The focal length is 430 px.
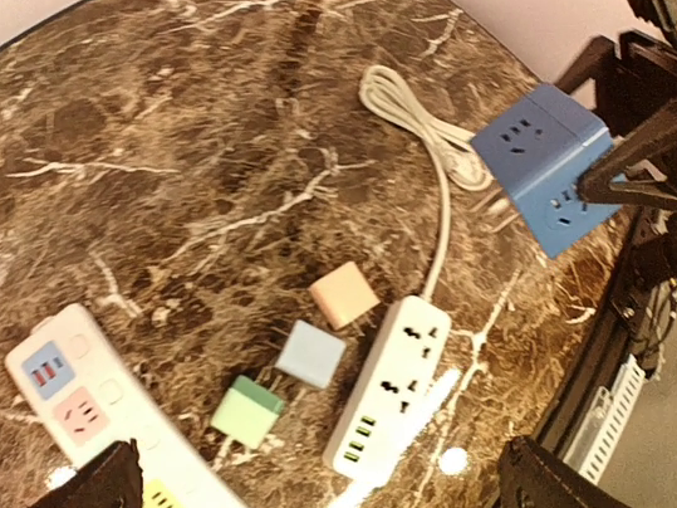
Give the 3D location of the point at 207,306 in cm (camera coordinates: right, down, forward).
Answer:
(-10.7, 4.3, 34.1)

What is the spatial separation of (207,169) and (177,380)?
0.624ft

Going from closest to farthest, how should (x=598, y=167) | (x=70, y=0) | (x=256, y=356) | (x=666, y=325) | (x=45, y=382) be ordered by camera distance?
(x=598, y=167) < (x=45, y=382) < (x=256, y=356) < (x=70, y=0) < (x=666, y=325)

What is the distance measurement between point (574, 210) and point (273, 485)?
288 millimetres

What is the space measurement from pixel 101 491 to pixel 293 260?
12.19 inches

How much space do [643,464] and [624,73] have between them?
48.9 centimetres

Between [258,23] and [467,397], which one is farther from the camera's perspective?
[258,23]

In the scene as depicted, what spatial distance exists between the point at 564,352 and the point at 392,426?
0.24 meters

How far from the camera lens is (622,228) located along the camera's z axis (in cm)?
53.2

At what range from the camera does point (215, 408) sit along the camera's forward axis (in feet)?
1.04

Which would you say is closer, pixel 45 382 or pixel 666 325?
pixel 45 382

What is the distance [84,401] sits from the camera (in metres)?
0.26

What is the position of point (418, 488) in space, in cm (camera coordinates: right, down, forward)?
(7.2, 20.6, 33.8)

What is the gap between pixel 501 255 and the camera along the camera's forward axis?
0.44 meters

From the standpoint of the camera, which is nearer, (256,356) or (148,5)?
(256,356)

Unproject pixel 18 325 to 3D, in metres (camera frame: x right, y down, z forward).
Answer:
(-0.263, 0.061, 0.284)

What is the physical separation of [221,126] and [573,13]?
21.79 inches

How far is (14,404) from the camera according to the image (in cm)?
26.3

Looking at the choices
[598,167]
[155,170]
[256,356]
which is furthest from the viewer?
[155,170]

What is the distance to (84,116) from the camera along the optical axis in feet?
1.18

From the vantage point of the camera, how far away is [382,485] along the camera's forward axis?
1.085ft

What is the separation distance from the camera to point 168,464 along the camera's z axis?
26.5 cm

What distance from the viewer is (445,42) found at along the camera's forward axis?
54.6cm
